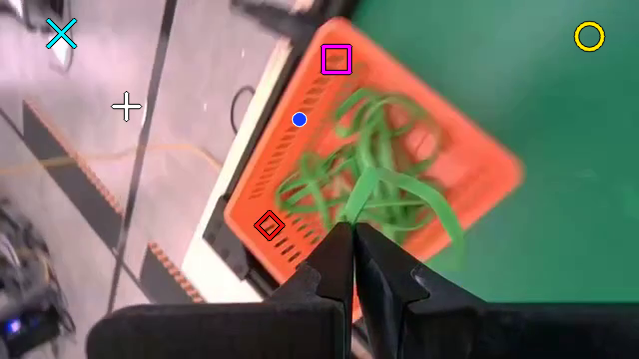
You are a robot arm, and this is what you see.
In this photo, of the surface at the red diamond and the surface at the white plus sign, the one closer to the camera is the surface at the red diamond.
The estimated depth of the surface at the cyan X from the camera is 82 inches.
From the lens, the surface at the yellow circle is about 6 inches away.
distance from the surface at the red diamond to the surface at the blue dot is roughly 3 inches
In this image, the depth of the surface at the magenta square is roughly 7 inches.
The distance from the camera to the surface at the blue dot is 8 inches.
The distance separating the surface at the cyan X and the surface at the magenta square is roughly 107 inches.
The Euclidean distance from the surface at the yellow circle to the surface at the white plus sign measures 85 inches.
